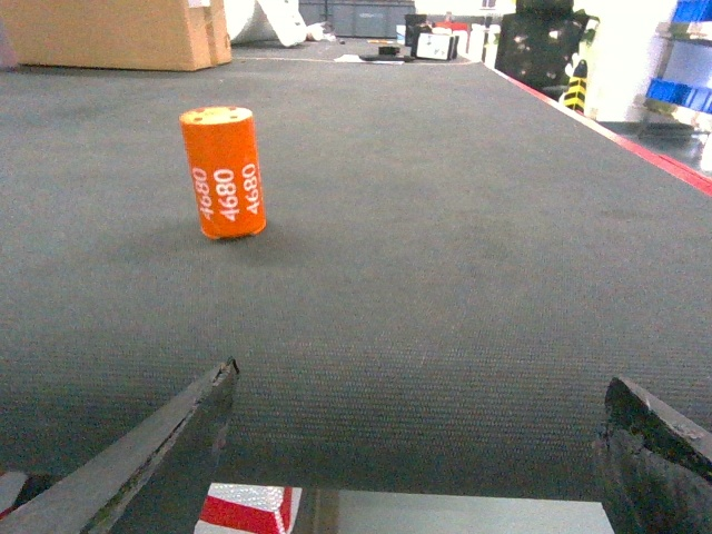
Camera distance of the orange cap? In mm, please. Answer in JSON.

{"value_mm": 286}

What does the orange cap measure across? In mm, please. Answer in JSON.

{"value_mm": 44}

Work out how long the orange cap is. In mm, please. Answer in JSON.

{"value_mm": 88}

